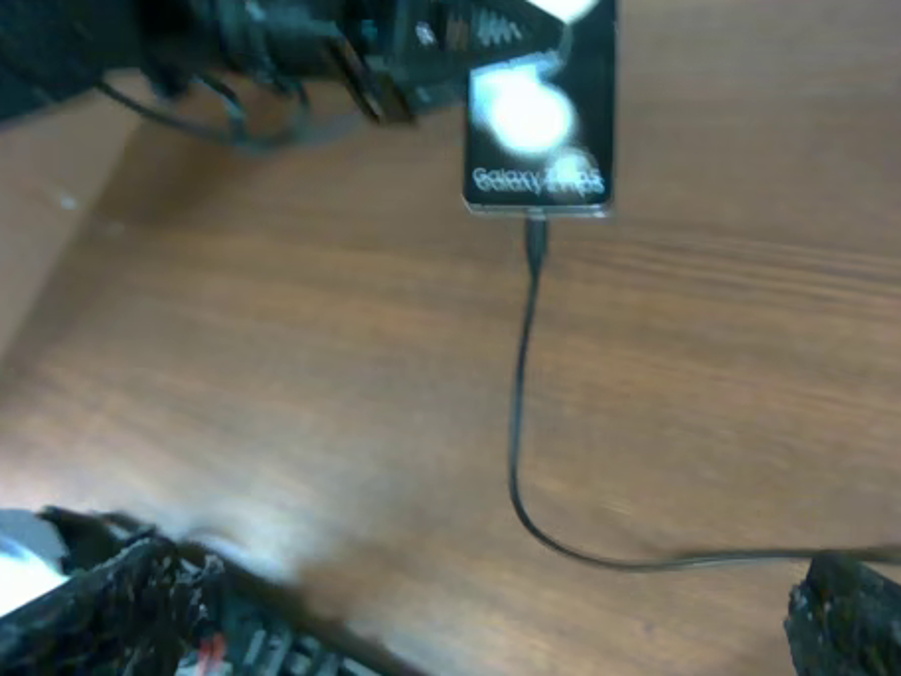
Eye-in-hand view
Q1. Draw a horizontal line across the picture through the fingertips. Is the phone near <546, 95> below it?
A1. No.

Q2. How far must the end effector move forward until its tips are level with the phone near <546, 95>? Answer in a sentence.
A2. The axial distance from the jaws to the phone near <546, 95> is 254 mm.

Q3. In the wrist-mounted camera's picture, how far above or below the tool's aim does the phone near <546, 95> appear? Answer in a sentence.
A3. The up/down offset of the phone near <546, 95> from the tool axis, in the gripper frame, is 51 mm up.

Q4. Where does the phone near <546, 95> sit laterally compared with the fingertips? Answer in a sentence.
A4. The lateral offset of the phone near <546, 95> from the gripper fingertips is 21 mm to the right.

